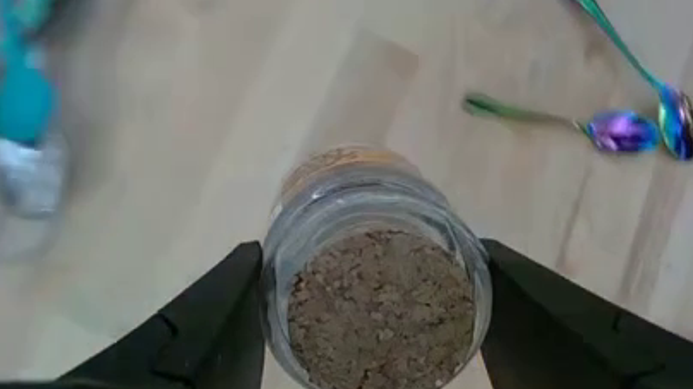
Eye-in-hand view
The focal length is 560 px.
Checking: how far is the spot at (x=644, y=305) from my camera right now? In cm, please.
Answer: 39.0
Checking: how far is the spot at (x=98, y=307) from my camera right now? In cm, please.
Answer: 32.6
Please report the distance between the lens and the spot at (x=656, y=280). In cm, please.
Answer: 39.5
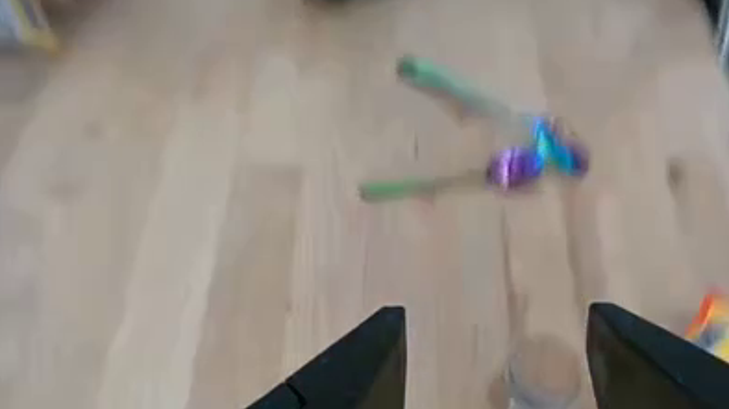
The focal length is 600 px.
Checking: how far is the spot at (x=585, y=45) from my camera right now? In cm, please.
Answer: 52.6
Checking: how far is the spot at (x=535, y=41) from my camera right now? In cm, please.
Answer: 52.3
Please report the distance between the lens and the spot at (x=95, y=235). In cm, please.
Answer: 39.2
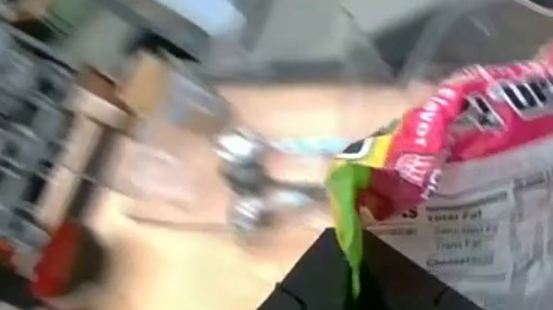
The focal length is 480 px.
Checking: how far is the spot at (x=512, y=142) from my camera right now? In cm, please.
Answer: 9.9
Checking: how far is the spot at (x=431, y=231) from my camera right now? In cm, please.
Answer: 10.3
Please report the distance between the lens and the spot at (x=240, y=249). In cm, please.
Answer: 49.2
